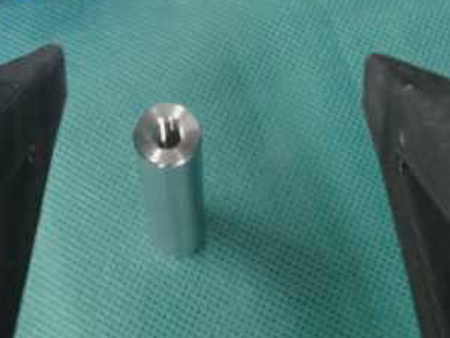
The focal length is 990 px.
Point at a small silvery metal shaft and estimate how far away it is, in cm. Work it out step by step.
Location: (170, 179)
Endpoints: (143, 180), (202, 180)
Span in pixels = 202 - 143 = 59 px
Physical span ~ 1.1 cm
Distance = focal length * physical span / span in pixels = 990 * 1.1 / 59 = 18.5 cm
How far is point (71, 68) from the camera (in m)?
0.228
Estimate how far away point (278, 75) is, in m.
0.227
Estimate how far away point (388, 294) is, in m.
0.201
